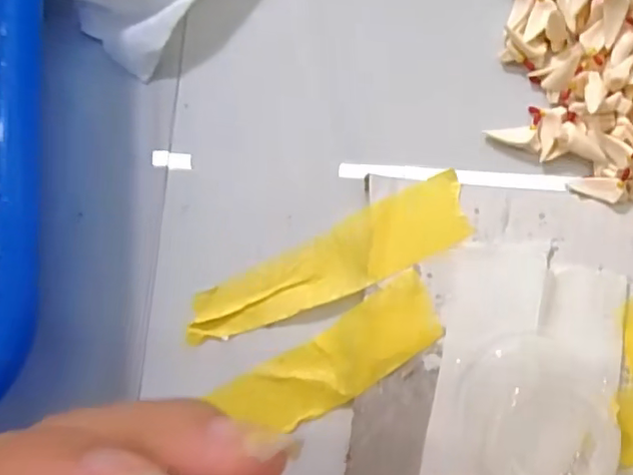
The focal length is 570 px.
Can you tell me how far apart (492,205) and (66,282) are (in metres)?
0.11

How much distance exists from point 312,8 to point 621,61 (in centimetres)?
9.1

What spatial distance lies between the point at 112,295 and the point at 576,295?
0.12 meters

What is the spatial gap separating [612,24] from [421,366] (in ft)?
0.35

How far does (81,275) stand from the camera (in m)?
0.17

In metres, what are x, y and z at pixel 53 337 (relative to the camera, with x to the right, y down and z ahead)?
(-0.063, 0.025, 0.161)

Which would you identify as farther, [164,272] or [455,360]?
[164,272]

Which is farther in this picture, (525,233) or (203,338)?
(203,338)

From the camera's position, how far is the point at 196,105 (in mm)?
180

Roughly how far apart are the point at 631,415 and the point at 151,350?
5.14 inches

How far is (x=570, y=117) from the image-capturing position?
0.15 meters

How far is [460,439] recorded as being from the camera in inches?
5.79

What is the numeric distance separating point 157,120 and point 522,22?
0.360 feet

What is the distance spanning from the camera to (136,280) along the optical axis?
0.572 ft

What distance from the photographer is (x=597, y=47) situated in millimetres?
144

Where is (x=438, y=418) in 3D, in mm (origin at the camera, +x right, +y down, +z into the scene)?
(32, 48, 149)

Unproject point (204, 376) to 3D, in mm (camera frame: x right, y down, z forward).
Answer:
(-29, 38, 168)

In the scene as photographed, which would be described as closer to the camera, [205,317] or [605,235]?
[605,235]

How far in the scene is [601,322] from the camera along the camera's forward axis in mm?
141

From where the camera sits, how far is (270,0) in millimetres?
176

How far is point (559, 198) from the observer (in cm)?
15.1
